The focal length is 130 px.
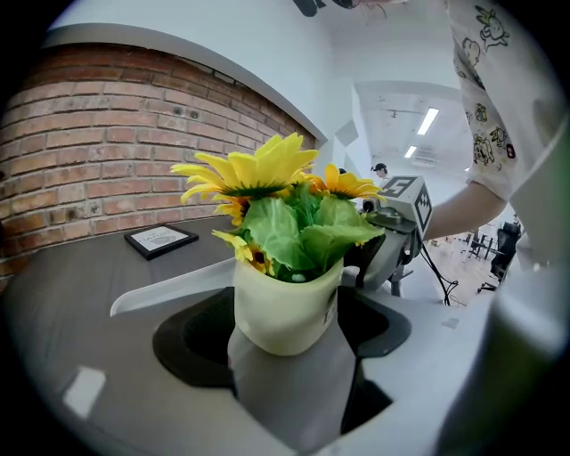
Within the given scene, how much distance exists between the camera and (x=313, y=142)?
110.3 centimetres

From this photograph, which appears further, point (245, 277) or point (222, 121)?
point (222, 121)

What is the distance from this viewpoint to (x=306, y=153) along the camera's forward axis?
66 millimetres

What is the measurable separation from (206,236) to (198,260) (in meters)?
0.14

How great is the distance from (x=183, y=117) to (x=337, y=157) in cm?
123.8

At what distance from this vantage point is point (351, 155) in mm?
1717

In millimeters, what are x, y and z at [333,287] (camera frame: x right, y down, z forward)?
(29, 38, 76)

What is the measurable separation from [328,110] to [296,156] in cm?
136.7

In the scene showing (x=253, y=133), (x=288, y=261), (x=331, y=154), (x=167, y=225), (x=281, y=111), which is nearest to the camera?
(x=288, y=261)

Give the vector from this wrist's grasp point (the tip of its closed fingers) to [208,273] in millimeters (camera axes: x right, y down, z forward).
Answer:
(-123, 19, 67)

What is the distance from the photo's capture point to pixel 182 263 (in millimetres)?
226

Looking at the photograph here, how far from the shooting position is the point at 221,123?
1.564 ft

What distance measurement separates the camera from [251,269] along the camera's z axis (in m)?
0.07

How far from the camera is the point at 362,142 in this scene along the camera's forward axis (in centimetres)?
233.8

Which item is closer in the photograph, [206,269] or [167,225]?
[206,269]

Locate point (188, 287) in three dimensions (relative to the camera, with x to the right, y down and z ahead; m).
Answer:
(-0.133, 0.084, 0.148)

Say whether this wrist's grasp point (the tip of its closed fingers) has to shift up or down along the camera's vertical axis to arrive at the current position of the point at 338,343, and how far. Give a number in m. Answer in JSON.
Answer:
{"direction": "down", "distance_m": 0.065}

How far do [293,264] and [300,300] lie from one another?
0.80 inches

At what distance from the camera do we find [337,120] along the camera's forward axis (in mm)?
955

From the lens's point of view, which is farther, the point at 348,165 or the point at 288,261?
the point at 348,165

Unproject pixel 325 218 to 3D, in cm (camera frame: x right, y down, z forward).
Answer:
(2.3, -0.4, 7.6)

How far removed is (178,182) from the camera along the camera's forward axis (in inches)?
16.49

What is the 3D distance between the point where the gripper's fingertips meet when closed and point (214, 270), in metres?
0.14

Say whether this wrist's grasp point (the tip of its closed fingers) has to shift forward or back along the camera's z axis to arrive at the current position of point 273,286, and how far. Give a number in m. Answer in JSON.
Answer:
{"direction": "back", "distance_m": 0.045}

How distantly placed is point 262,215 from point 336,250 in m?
0.04

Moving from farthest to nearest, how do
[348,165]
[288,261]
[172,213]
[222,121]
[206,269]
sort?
[348,165]
[222,121]
[172,213]
[206,269]
[288,261]

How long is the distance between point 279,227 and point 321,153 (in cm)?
129.1
